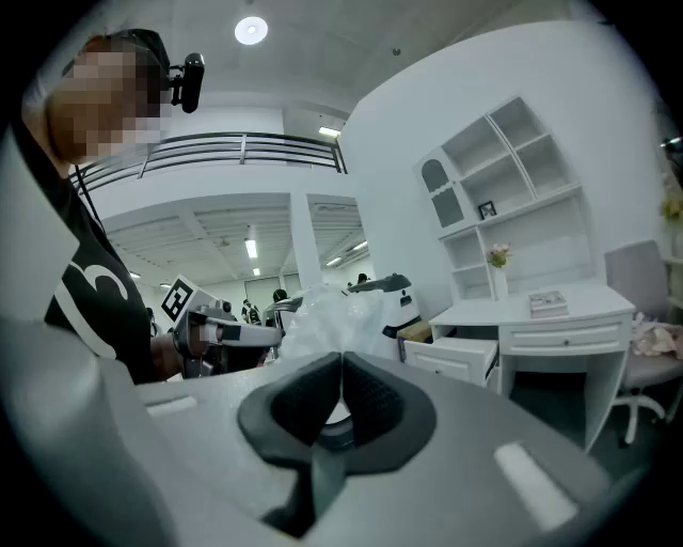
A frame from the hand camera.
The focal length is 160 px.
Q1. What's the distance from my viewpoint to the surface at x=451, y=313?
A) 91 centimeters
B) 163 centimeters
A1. A

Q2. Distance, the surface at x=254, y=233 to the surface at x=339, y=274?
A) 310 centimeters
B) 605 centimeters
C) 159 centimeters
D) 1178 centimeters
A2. A

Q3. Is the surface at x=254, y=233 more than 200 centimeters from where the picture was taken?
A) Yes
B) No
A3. A

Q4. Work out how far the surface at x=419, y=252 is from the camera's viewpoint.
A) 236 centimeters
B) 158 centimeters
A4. B

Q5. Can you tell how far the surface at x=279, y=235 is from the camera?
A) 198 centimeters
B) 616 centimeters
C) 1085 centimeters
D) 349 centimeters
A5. D

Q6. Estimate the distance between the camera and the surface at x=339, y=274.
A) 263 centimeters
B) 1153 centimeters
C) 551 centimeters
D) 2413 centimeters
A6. C

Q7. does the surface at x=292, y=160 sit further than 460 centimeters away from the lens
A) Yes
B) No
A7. B

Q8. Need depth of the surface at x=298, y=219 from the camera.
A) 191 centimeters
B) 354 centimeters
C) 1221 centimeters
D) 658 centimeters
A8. A

